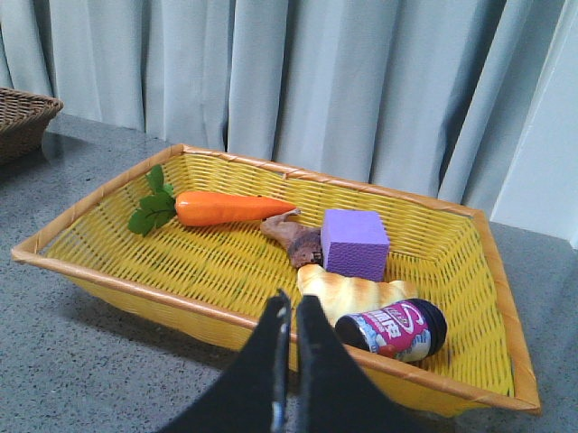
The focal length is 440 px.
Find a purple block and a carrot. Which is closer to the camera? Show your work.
Purple block: at (354, 236), depth: about 43.5 cm
Carrot: at (200, 207), depth: about 49.3 cm
Comparison: 43.5 < 49.3
Answer: purple block
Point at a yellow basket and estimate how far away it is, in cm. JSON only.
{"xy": [203, 281], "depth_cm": 43.2}
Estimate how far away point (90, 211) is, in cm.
41.9
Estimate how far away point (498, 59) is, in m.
0.57
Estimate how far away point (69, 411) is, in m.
0.30
